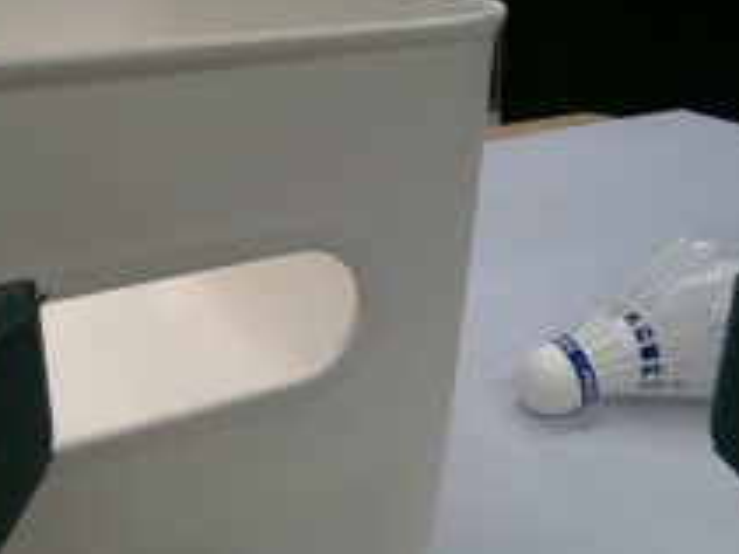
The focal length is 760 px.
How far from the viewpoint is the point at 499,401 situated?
290 mm

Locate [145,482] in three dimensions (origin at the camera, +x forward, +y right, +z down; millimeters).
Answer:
(134, -40, 37)

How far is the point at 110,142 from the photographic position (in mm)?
107

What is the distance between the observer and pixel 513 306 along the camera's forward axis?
35.9cm

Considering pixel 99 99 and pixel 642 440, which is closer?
pixel 99 99

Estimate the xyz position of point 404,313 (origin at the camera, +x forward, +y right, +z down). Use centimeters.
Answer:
(15.6, 0.7, 0.7)

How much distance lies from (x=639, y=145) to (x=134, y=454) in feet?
1.835

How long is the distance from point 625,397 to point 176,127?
23.0 centimetres

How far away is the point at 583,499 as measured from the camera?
243 mm

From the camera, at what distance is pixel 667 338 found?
10.82 inches

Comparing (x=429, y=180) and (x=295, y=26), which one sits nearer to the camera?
(x=429, y=180)

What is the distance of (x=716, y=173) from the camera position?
552mm

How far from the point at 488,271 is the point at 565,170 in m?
0.192

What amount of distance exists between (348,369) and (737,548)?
0.475 feet

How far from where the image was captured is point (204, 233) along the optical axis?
122 mm

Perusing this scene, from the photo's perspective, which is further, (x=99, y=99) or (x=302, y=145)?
(x=302, y=145)

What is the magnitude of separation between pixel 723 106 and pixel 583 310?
103.2cm

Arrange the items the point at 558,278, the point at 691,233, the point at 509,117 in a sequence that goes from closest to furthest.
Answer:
the point at 558,278 → the point at 691,233 → the point at 509,117

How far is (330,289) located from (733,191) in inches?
13.77

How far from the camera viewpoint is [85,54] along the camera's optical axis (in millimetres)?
100

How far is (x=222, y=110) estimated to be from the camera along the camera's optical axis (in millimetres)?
115

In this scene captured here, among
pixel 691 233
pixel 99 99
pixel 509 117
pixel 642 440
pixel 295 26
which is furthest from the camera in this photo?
pixel 509 117

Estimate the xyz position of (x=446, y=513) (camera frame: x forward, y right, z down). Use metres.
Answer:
(0.234, 0.023, 0.072)
